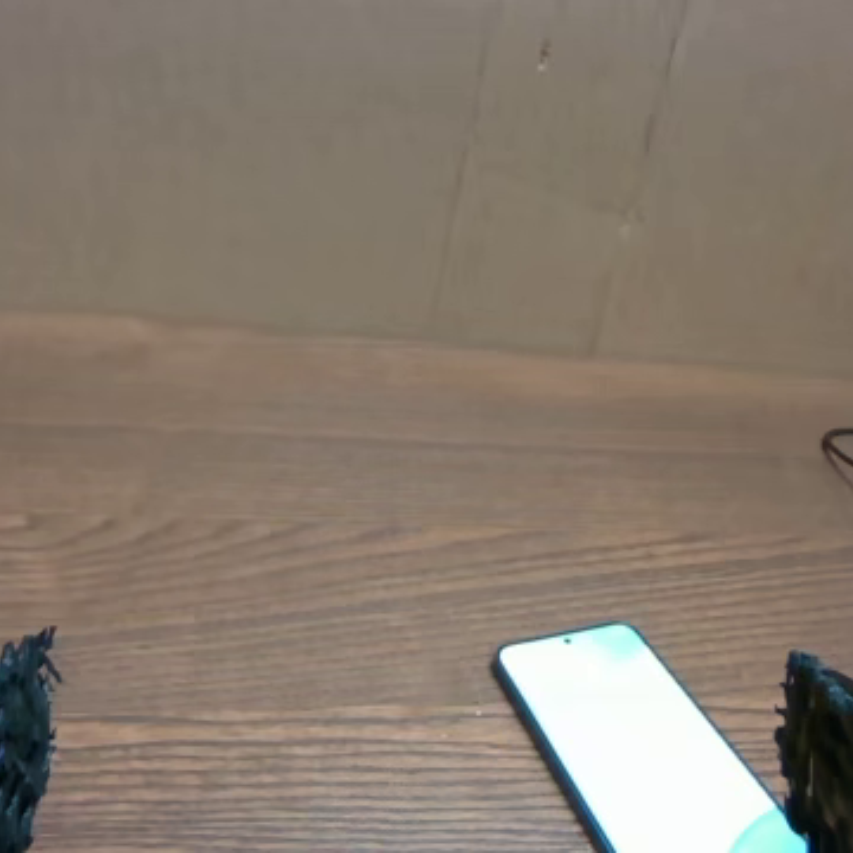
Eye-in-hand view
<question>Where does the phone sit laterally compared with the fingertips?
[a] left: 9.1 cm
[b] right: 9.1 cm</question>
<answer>[b] right: 9.1 cm</answer>
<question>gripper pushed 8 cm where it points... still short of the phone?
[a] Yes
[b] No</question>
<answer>[a] Yes</answer>
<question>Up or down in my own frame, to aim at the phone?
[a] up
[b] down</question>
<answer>[b] down</answer>
